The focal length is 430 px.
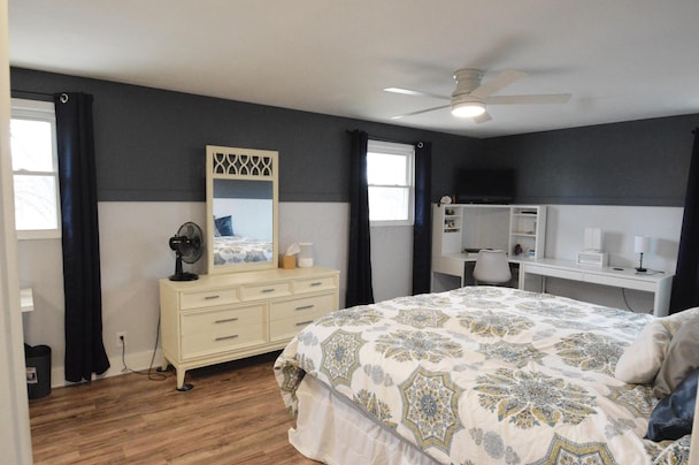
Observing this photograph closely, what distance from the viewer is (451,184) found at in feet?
18.6

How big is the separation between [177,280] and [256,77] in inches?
66.8

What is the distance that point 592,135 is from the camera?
15.7 ft

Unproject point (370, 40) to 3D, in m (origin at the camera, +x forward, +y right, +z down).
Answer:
(2.38, 0.12, -1.07)

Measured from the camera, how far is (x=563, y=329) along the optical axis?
239 centimetres

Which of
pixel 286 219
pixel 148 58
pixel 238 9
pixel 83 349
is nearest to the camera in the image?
pixel 238 9

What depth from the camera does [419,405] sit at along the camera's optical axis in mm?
1798

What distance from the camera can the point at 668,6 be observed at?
1882 mm

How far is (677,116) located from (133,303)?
208 inches

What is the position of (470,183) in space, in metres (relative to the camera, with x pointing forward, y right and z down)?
(5.56, 1.57, -0.64)

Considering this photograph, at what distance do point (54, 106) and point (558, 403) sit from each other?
11.7 feet

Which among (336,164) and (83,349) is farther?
(336,164)

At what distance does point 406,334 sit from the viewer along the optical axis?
2312mm

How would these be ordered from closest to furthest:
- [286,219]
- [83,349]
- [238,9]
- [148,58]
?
[238,9], [148,58], [83,349], [286,219]

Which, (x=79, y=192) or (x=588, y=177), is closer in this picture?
(x=79, y=192)

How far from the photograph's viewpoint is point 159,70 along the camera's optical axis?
2.99 meters

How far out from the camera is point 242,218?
12.7ft

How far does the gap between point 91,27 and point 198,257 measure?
1.82m

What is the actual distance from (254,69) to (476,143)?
383 cm

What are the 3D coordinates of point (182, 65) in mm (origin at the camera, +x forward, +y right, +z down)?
(2857, -1119, -1119)

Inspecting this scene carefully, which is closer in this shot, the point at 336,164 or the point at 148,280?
the point at 148,280

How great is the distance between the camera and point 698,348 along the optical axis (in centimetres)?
156

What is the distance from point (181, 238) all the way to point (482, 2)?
2691 mm
